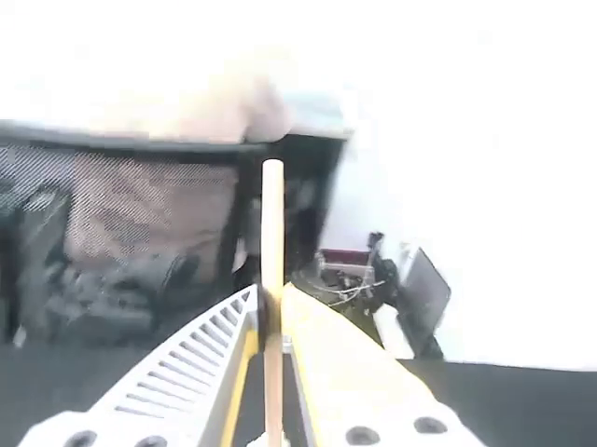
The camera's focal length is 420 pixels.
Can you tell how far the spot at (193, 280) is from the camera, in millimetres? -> 757 mm
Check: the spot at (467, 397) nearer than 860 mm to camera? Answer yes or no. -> yes
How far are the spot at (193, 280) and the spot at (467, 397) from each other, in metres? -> 0.467 m
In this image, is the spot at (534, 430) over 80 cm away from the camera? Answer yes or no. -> no
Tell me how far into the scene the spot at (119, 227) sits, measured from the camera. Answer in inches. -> 27.2 in
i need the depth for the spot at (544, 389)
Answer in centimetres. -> 58.9 cm
